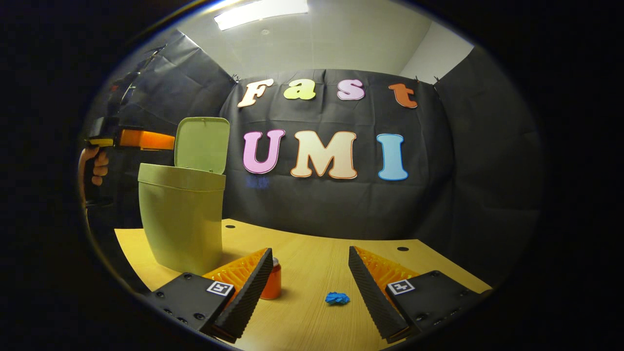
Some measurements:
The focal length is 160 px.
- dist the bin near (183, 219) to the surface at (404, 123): 1061 mm.
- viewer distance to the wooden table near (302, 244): 643 mm.
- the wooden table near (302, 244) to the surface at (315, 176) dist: 384 mm.
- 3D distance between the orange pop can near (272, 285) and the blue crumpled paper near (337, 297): 138 mm.
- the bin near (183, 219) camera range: 228 mm.
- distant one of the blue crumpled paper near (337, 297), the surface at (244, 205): The surface at (244, 205).
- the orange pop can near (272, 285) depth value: 257 mm.
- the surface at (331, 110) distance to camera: 824 mm.
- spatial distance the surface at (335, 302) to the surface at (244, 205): 800 mm.
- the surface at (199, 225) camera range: 261 mm.
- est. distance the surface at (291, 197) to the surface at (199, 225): 587 mm.
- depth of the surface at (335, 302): 255 mm.
